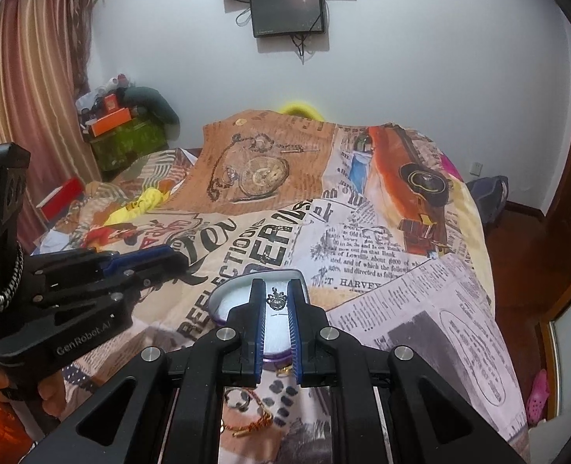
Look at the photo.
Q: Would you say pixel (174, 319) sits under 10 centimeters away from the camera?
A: No.
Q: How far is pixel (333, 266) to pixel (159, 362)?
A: 24.3 centimeters.
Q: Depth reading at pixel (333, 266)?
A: 28.3 centimeters.
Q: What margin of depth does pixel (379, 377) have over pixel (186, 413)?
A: 2.1 centimeters.
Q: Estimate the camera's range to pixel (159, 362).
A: 5.9 centimeters.
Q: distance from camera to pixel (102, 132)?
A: 111.2 centimeters.
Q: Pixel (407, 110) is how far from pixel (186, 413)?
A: 149.2 centimeters.
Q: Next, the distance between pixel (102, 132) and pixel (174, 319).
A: 154.7 centimeters.
